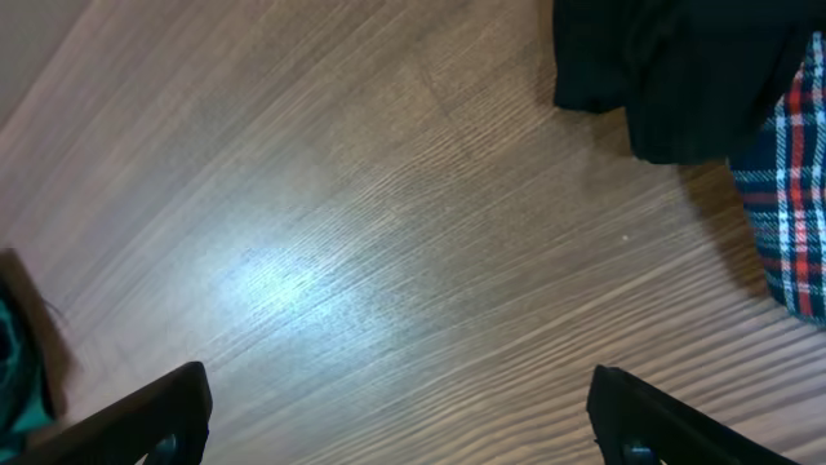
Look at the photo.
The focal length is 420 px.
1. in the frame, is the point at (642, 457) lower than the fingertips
Yes.
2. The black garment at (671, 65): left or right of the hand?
Right for the black garment at (671, 65).
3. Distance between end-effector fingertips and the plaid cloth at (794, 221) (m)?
roughly 0.232 m
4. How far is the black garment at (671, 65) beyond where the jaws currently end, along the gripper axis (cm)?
14.1 cm ahead.
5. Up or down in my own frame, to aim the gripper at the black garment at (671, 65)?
The gripper should go up.
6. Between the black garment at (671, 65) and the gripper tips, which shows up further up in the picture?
The black garment at (671, 65) is further up in the picture.
